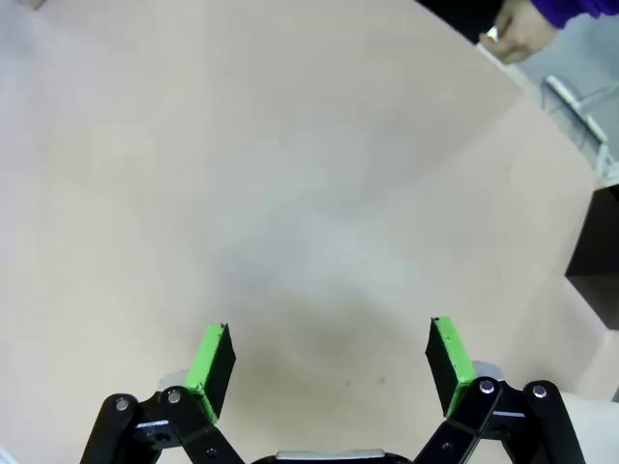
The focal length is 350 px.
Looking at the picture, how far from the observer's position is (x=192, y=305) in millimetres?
240

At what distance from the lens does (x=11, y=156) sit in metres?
0.230

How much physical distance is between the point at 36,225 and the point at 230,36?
0.229m

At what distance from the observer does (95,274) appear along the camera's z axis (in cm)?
23.3

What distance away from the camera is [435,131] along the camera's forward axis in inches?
10.79

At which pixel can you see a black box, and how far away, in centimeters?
(595,280), 24.1 centimeters

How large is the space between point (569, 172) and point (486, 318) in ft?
0.603

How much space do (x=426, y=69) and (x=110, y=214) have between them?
291 mm

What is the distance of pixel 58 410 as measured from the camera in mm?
217

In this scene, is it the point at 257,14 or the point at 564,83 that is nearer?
the point at 257,14

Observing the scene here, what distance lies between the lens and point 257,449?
0.234 meters

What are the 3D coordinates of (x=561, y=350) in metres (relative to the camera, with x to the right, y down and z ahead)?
(0.248, 0.109, 0.272)

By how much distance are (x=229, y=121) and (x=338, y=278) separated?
14.4 centimetres

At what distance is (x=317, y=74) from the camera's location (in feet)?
0.877

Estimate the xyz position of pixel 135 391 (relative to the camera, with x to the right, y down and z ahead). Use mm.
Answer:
(-131, 115, 228)

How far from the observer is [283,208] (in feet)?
0.833

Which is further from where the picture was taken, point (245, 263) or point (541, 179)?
point (541, 179)

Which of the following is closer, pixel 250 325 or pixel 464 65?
pixel 250 325
